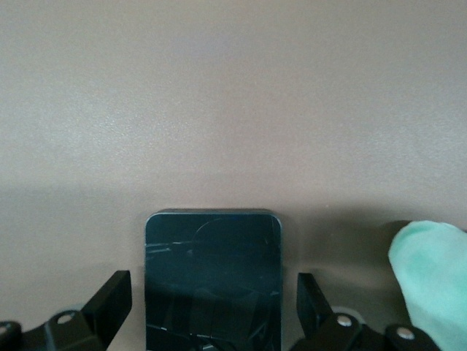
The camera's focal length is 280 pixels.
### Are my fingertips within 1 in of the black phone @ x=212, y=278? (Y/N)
Y

